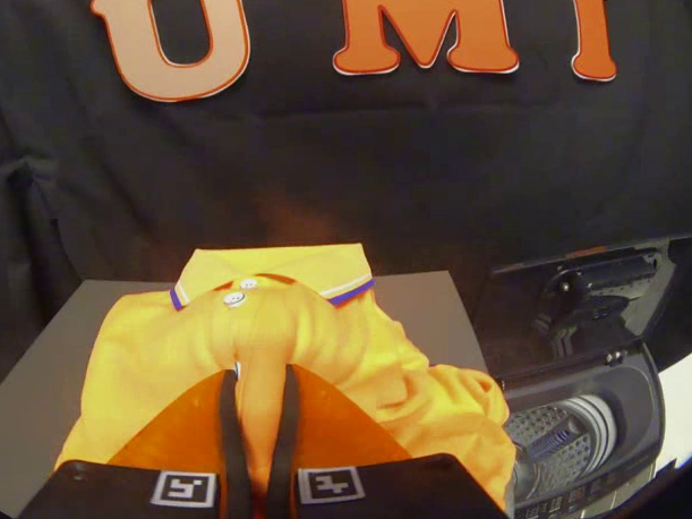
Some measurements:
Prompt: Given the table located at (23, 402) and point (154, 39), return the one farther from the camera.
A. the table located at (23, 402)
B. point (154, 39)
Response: B

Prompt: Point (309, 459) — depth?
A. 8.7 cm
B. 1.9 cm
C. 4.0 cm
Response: A

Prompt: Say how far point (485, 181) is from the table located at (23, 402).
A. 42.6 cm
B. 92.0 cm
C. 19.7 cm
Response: B

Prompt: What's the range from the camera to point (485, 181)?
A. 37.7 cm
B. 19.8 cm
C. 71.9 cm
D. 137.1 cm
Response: C

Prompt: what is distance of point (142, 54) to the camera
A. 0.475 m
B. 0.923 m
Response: A

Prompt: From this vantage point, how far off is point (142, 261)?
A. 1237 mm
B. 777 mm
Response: B

